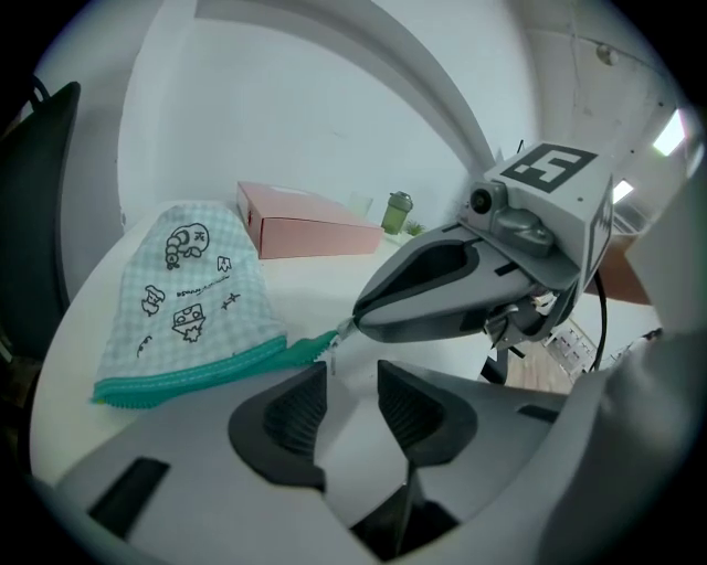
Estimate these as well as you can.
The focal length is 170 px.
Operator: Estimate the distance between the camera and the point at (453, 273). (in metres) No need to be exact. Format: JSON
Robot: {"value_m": 0.09}
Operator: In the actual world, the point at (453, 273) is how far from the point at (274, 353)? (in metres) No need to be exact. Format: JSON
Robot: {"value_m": 0.12}
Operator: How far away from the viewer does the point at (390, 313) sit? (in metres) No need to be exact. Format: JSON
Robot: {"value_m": 0.09}
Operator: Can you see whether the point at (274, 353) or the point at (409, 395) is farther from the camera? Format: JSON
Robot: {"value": "point at (274, 353)"}
